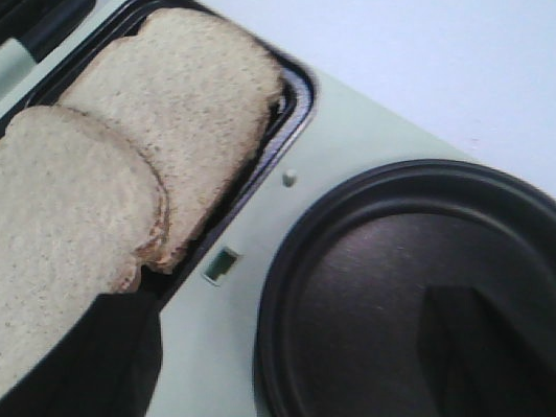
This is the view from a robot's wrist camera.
What depth would a depth sensor at the camera report for the spot at 197,187 (cm)? No need to be exact. 24 cm.
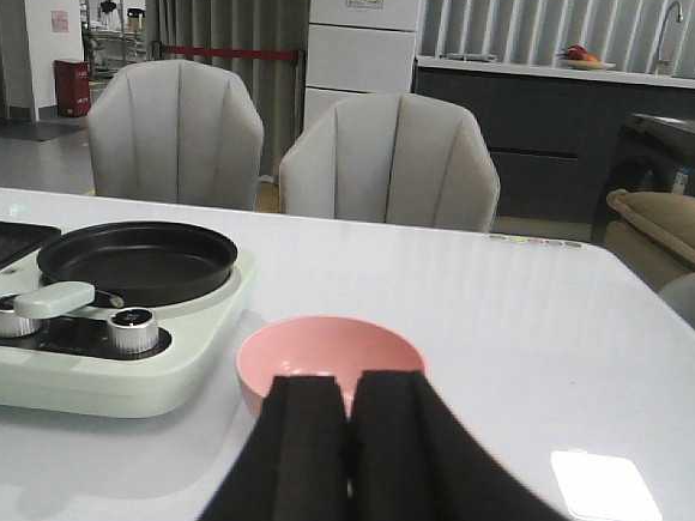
What depth would a depth sensor at the camera report for the spot at 354,484 (cm)? No need to be exact. 9 cm.
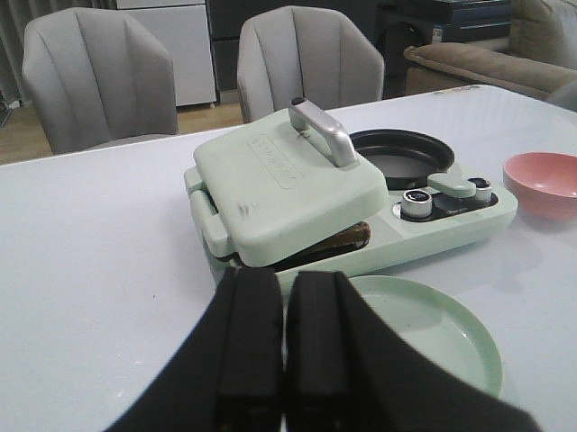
What depth would a depth sensor at the camera report for the spot at 325,53 (cm)? No need to be exact. 143 cm.
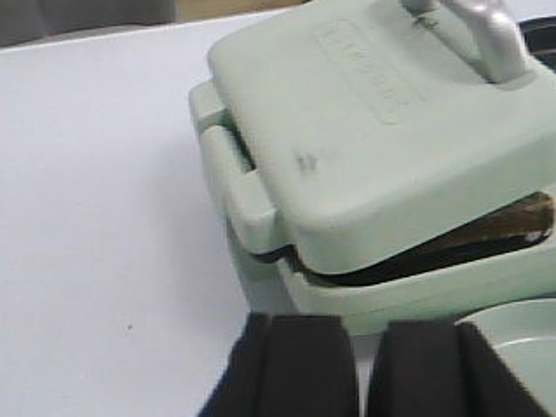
What depth would a depth sensor at the camera report for the spot at 452,295 (cm)? No need to be exact. 43 cm.
